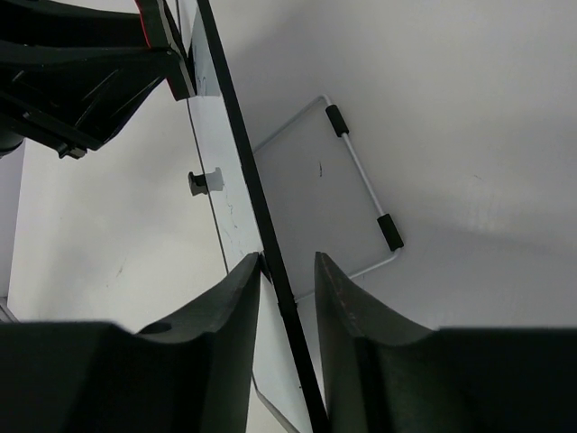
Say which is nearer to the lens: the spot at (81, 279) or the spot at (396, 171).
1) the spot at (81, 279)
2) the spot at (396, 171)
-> 2)
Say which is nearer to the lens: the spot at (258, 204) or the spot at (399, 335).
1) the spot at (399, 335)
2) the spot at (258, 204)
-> 1)
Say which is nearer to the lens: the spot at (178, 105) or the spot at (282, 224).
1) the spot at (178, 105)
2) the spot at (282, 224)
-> 2)
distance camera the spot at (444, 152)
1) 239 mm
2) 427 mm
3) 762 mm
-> 1)
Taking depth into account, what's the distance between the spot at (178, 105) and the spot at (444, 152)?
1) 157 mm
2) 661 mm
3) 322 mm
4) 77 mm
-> 3)
